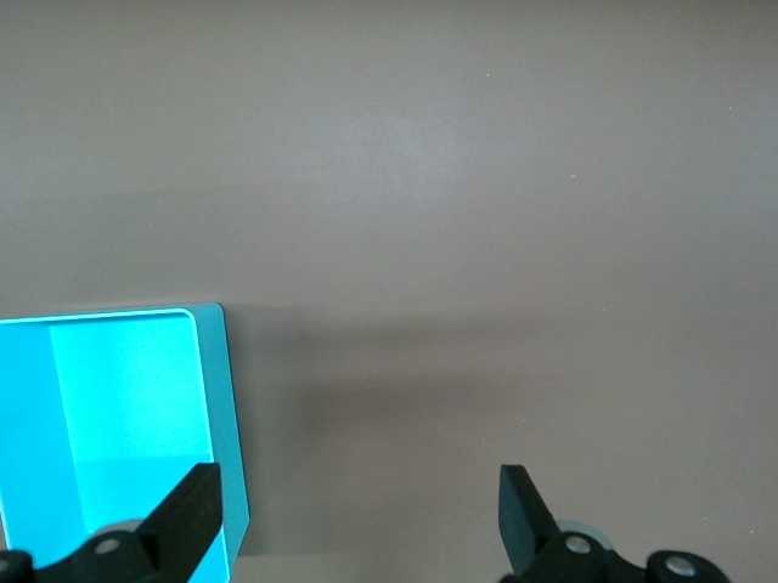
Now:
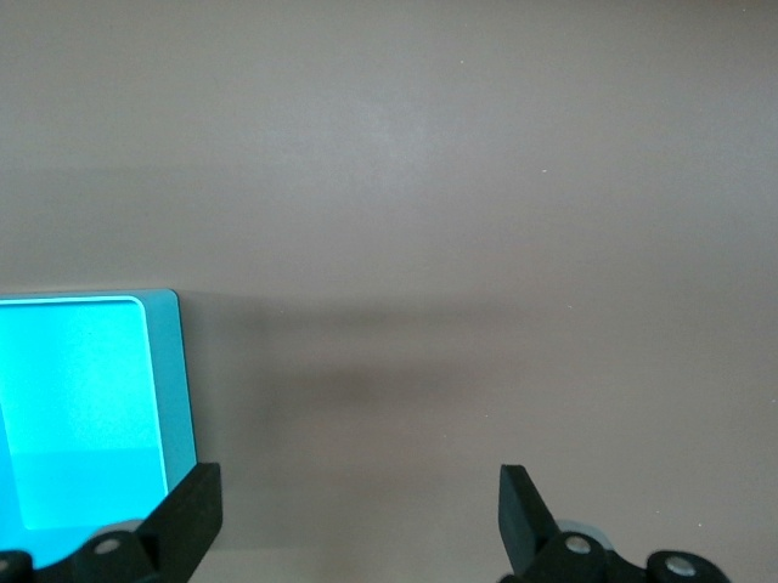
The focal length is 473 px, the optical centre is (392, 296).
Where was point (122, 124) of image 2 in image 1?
[171, 151]
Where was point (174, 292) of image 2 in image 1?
[220, 305]
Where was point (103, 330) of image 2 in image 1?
[157, 344]
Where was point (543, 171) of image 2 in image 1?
[573, 176]
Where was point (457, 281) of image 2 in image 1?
[491, 287]
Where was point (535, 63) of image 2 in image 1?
[560, 72]
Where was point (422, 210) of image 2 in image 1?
[454, 219]
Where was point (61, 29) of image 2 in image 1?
[119, 70]
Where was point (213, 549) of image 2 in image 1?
[260, 554]
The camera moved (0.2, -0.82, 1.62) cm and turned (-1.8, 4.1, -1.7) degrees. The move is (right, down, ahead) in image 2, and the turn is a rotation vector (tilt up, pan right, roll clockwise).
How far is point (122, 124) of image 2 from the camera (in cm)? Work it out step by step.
Match in image 1: (171, 151)
Lens distortion: small
With the camera's turn undone = (171, 151) rotated by (1.8, -4.1, 1.7) degrees = (131, 121)
Disparity in x = 131 - 122 = 9 px, too small to triangulate
Estimated depth ≈ 51.2 cm
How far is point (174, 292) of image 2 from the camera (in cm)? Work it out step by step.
Match in image 1: (220, 305)
Lens distortion: small
With the camera's turn undone = (220, 305) rotated by (1.8, -4.1, 1.7) degrees = (181, 284)
Disparity in y = 284 - 292 = -8 px, too small to triangulate
Estimated depth ≈ 54.7 cm
